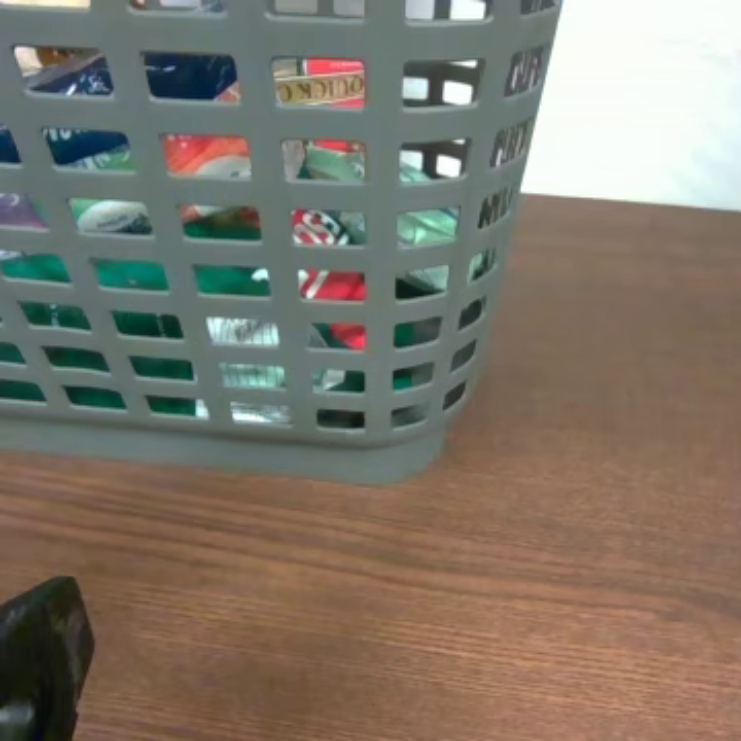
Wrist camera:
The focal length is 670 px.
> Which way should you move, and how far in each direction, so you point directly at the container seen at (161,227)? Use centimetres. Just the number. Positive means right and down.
[-8.6, -2.3]
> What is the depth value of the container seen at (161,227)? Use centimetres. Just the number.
21.7
